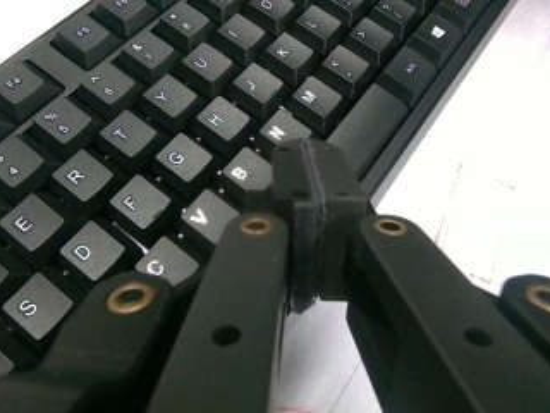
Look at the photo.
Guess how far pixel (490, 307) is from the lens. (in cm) About 5.7 cm.
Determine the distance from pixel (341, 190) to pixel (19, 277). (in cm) About 9.0 cm, straight-line.
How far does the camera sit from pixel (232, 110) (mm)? Somewhere near 124 mm.
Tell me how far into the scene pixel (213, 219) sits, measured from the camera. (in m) 0.111 m, roughly.
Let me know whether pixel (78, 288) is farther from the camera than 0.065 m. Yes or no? yes
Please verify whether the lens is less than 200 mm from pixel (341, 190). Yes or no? yes
